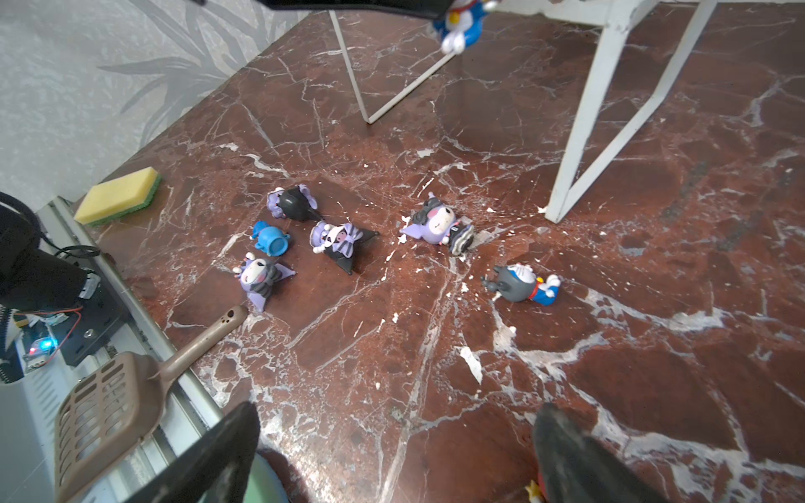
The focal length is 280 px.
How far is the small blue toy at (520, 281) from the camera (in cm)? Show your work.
Physical size ≈ 2.9 cm
Edge pixels: (514, 301), (526, 265)
Apparent size = √((526 - 514)² + (301 - 265)²) = 38 px
Distance from the camera = focal length · physical size / apparent size = 280 · 2.9 / 38 = 21.4 cm
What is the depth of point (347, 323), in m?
0.27
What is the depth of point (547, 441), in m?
0.08
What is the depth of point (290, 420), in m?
0.24
